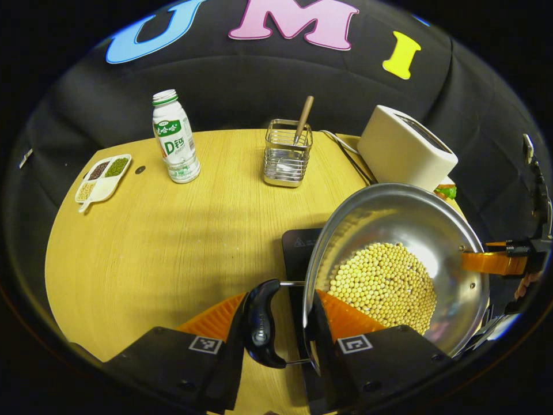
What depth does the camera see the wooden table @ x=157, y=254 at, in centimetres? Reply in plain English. Depth: 22.8 centimeters.
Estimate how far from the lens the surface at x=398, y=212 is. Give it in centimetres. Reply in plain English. Close to 20.2 centimeters.
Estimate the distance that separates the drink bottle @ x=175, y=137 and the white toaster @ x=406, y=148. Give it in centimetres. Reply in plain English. roughly 39.8 centimeters
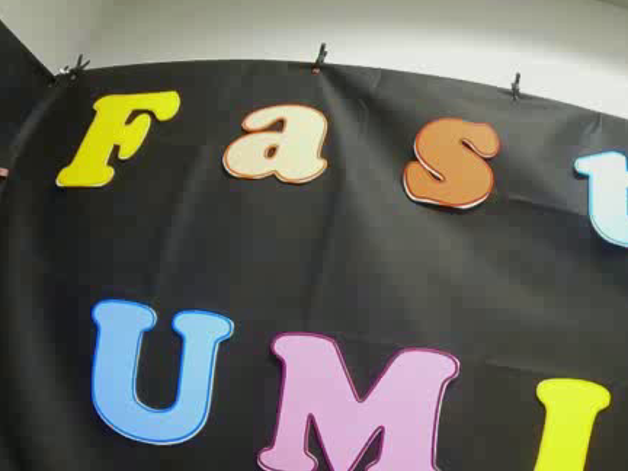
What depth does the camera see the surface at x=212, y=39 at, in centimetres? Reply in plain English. Depth: 149.0 centimeters.
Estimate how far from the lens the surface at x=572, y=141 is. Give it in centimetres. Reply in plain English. Close to 106.6 centimeters.
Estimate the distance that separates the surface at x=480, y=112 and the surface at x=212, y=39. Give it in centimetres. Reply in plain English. roughly 96.0 centimeters
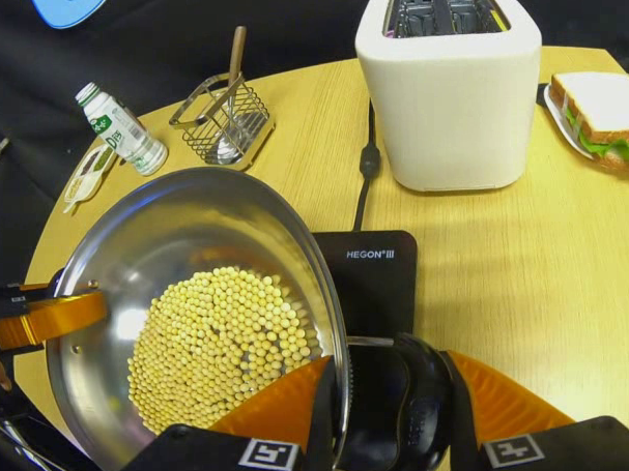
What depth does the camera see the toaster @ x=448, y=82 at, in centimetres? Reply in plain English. Depth: 16.1 centimeters.
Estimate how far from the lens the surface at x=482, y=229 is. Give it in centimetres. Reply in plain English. Close to 24.9 centimeters.
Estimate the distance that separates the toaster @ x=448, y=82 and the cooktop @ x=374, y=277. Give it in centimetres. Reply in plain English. roughly 15.0 centimeters
